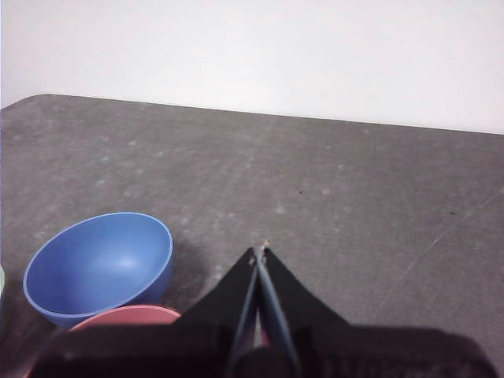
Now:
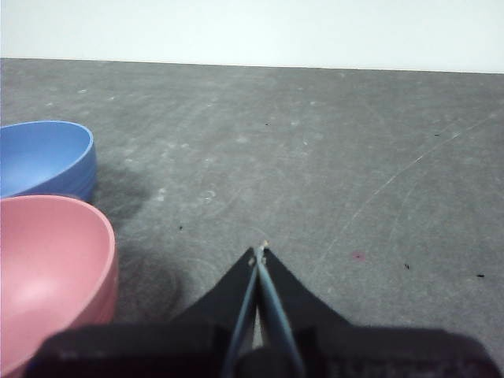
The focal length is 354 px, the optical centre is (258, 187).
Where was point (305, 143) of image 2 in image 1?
[336, 217]
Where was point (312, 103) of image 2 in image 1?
[340, 167]
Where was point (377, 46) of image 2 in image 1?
[399, 104]
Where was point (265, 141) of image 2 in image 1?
[301, 213]
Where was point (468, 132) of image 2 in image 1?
[480, 211]
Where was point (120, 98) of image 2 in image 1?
[167, 154]
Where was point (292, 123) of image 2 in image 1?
[323, 191]
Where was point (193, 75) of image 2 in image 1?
[229, 125]
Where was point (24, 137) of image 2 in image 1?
[110, 225]
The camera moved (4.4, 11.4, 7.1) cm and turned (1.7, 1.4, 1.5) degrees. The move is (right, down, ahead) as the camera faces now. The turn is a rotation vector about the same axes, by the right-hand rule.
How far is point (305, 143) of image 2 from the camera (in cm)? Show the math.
In image 1: (336, 217)
Lens distortion: small
With the camera's turn undone = (336, 217) rotated by (-1.7, -1.4, -1.5) degrees = (328, 225)
Shift in y = 225 - 143 = 82 px
Pixels from centre = 225 - 187 = 38 px
Depth = (focal length * move down - pixels from centre * move ahead) / shift = (354 * 11.4 - 38 * 7.1) / 82 = (4035.6 - 269.8) / 82 = 3765.8 / 82 = 45.9 cm
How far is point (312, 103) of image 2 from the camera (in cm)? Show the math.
In image 1: (340, 167)
Lens distortion: small
With the camera's turn undone = (340, 167) rotated by (-1.7, -1.4, -1.5) degrees = (330, 176)
Shift in y = 176 - 103 = 73 px
Pixels from centre = 176 - 187 = -11 px
Depth = (focal length * move down - pixels from centre * move ahead) / shift = (354 * 11.4 - (-11) * 7.1) / 73 = (4035.6 - (-78.1)) / 73 = 4113.7 / 73 = 56.4 cm
